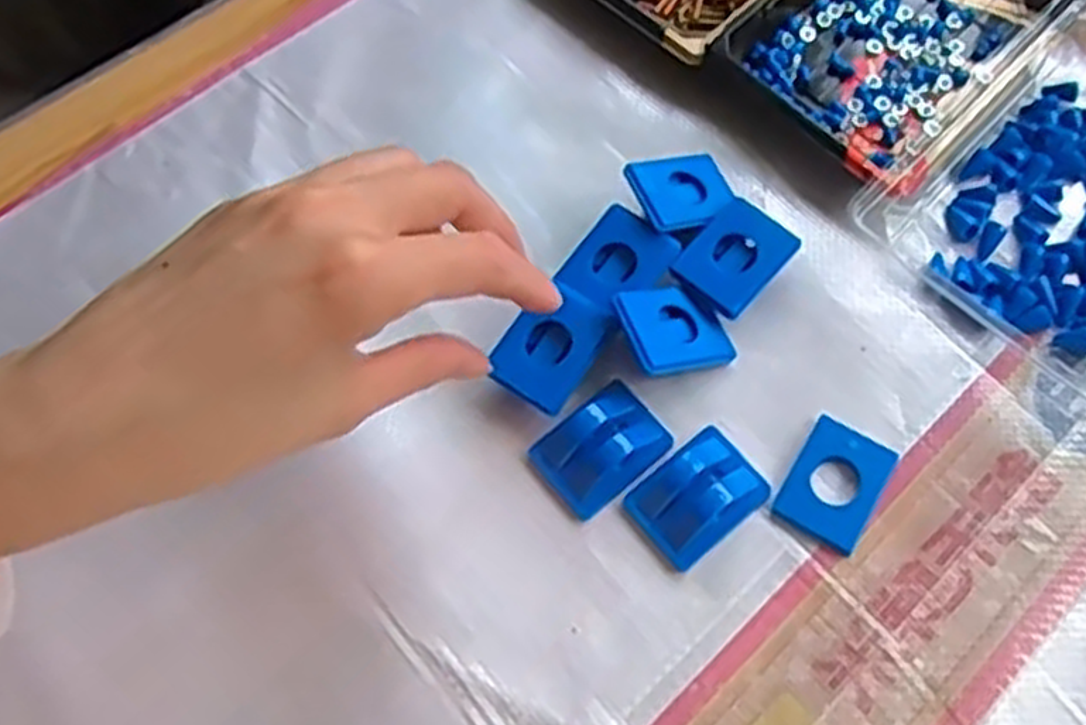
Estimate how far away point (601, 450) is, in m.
0.367
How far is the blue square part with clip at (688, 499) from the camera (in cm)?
36.7
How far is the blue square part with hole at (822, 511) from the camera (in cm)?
37.3
